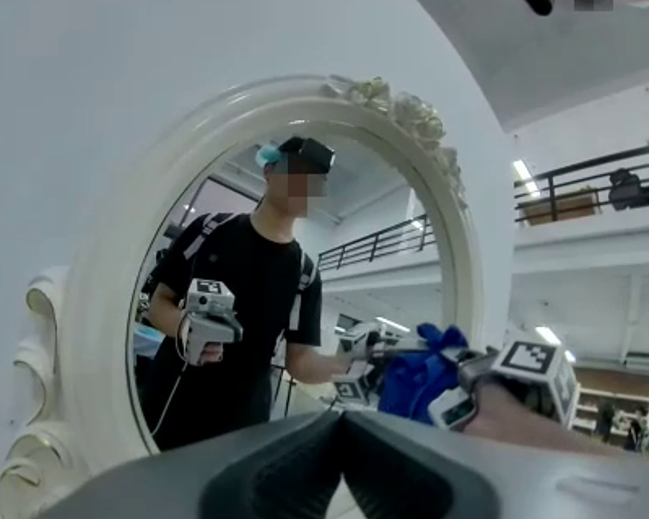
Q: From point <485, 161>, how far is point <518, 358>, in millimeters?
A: 552 mm.
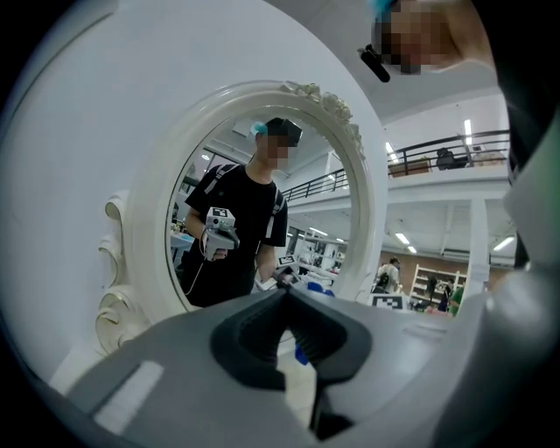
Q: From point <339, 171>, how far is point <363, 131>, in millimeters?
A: 2953 mm.
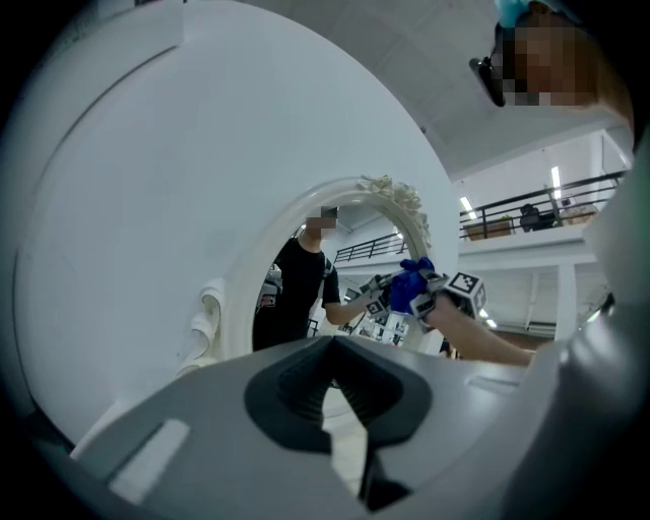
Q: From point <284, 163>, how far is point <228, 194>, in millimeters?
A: 128 mm.
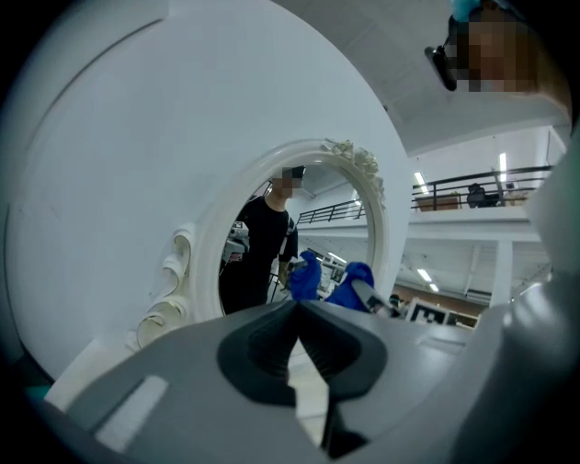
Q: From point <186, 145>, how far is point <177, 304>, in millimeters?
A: 297 mm.
